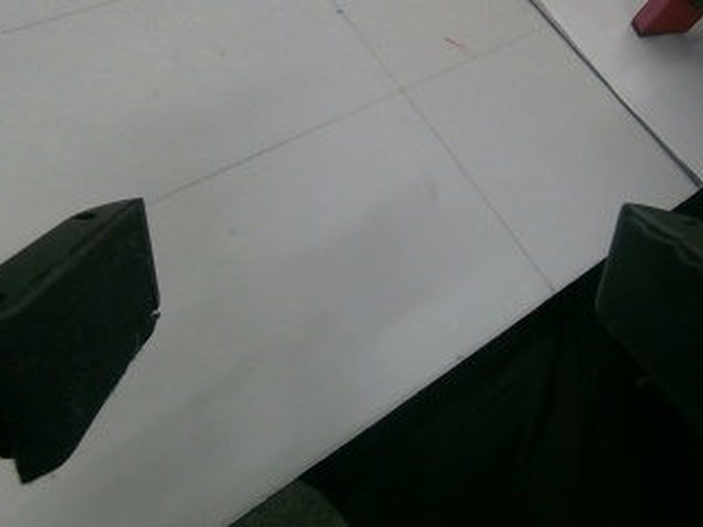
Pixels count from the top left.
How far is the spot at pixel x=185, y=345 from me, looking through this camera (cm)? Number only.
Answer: 15.4
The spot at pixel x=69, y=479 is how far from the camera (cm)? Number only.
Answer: 13.5
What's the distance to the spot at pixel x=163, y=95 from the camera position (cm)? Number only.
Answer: 18.5
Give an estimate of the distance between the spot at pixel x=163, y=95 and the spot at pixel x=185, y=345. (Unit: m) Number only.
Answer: 0.100
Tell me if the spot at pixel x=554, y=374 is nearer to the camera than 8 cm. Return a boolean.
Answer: false
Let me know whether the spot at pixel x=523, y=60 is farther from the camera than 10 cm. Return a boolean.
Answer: true
